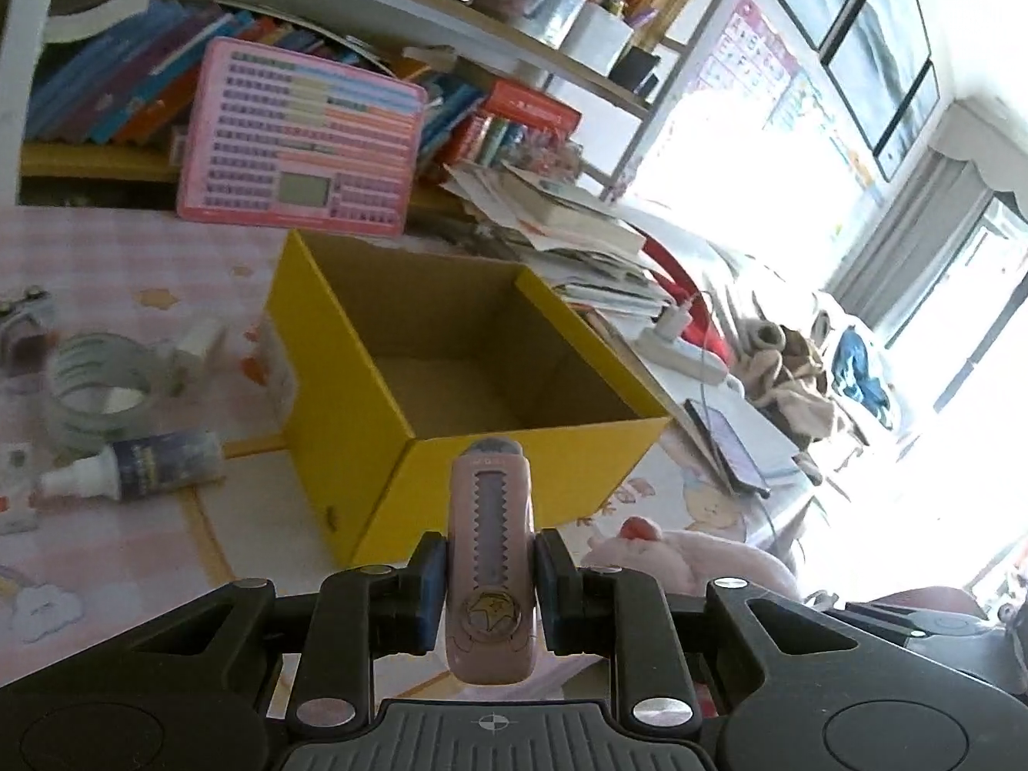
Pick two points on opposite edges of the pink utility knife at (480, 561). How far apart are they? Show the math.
Physical size: about 1.8 cm
Edges: (448, 561), (529, 561)
Size in pixels = 529 - 448 = 81 px
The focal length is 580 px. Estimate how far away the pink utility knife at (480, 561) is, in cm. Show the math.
Depth = focal length * physical size / size in pixels = 580 * 1.8 / 81 = 12.9 cm
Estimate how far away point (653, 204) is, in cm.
158.0
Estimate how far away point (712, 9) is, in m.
0.777
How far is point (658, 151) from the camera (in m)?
1.445
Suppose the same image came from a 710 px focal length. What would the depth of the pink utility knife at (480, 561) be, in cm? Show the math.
Depth = focal length * physical size / size in pixels = 710 * 1.8 / 81 = 15.8 cm
